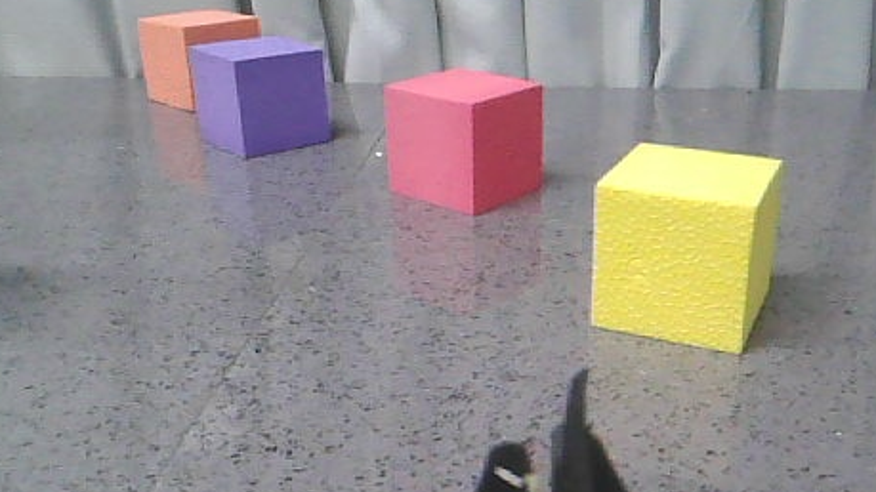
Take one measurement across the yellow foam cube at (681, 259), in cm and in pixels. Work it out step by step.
Real size: about 8.1 cm
Edge pixels: (671, 342), (695, 149)
Size in the image = sqrt((695 - 671)^2 + (342 - 149)^2) = 194 px
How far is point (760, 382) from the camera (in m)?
0.334
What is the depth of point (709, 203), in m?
0.336
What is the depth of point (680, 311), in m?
0.355
